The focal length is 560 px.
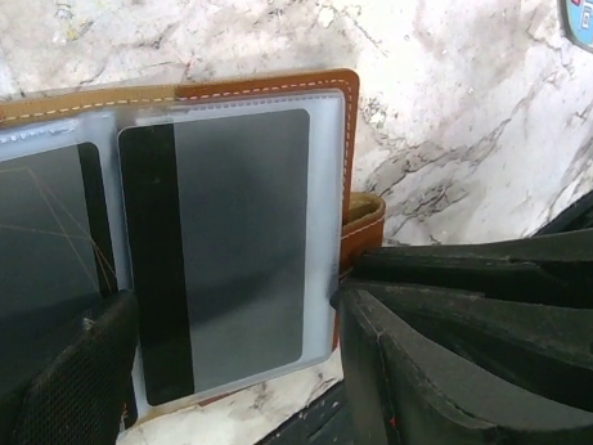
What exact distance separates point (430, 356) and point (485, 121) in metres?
0.18

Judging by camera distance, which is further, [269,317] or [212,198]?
[269,317]

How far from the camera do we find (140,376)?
0.16m

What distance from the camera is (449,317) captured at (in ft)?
0.50

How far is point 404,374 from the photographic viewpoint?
0.298ft

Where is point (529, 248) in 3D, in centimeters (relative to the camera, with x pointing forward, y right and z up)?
(16.0, 6.5, -0.8)

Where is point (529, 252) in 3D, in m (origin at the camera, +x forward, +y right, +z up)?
(0.159, 0.065, -0.009)

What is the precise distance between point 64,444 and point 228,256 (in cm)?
7.6

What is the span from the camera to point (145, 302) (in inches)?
5.91

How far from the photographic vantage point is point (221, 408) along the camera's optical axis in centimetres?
20.0

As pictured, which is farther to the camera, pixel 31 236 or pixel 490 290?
pixel 490 290

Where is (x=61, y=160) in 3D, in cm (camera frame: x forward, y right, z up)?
(12.3, -5.3, 1.4)

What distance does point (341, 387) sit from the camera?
0.816 ft

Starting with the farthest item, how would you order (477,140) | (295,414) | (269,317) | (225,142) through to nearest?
(477,140), (295,414), (269,317), (225,142)

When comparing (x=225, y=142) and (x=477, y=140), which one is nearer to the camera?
(x=225, y=142)

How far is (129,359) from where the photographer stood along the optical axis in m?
0.14

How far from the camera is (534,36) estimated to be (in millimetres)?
263

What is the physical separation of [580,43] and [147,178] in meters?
0.25

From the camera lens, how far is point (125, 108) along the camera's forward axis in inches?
5.25

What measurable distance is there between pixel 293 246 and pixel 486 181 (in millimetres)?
141

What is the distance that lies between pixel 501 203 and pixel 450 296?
0.500ft

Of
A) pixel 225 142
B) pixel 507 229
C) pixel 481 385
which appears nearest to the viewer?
pixel 481 385

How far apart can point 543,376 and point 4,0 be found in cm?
14.9
